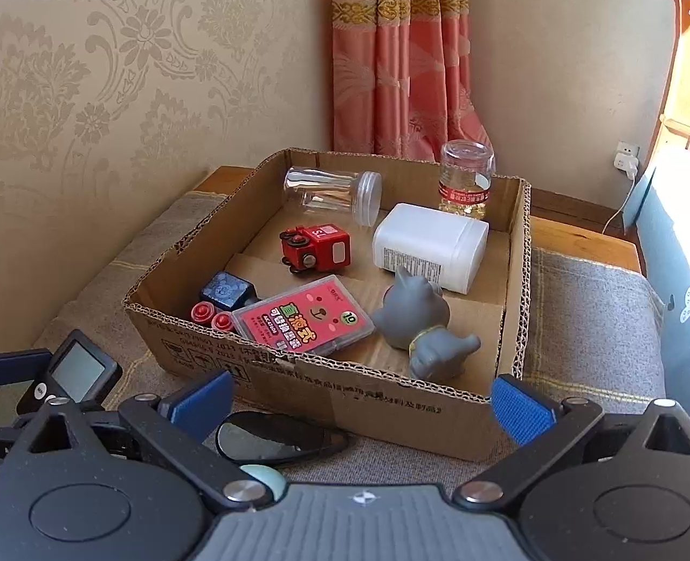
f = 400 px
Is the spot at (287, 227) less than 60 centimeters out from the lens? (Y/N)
Y.
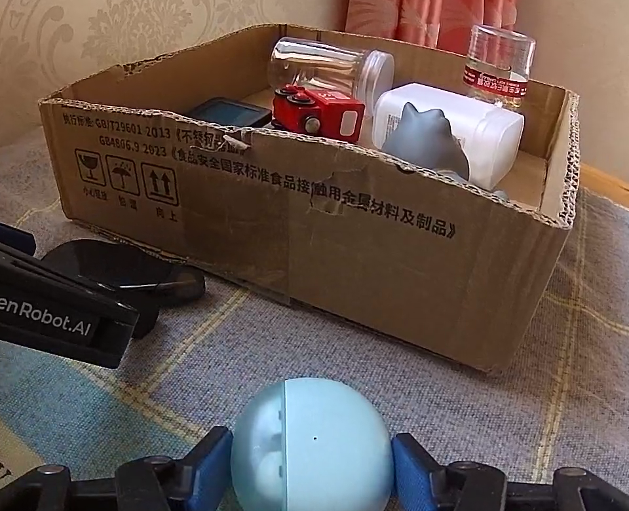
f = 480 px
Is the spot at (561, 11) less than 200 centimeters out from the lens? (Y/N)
Y.
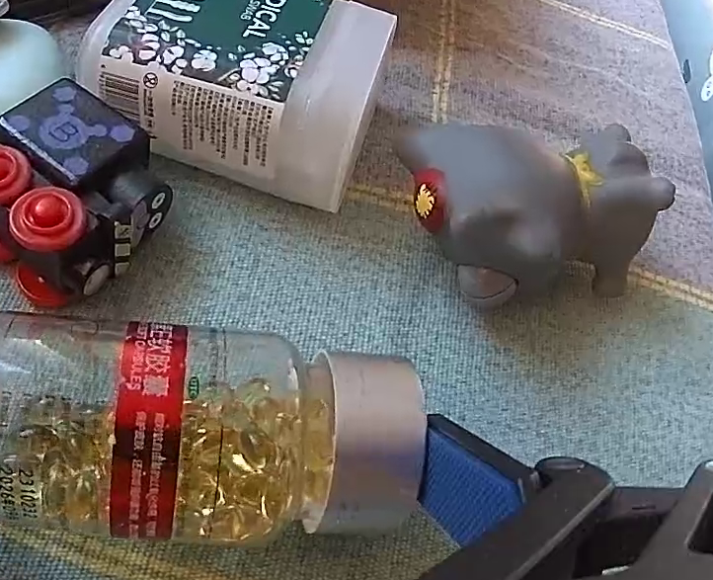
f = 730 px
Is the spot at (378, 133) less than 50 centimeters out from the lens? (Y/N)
Y.
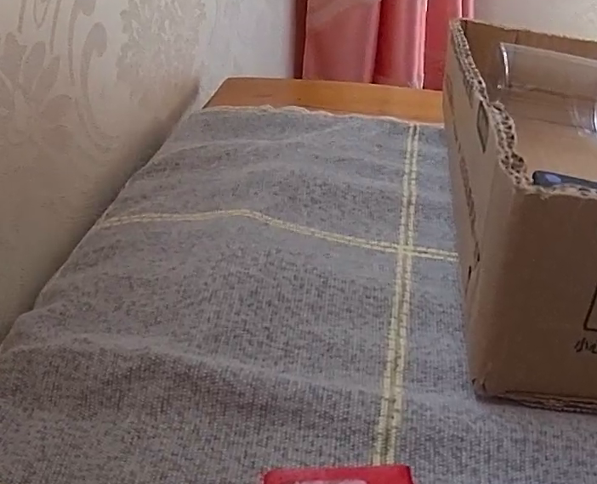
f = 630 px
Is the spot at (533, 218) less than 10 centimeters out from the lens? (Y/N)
N.
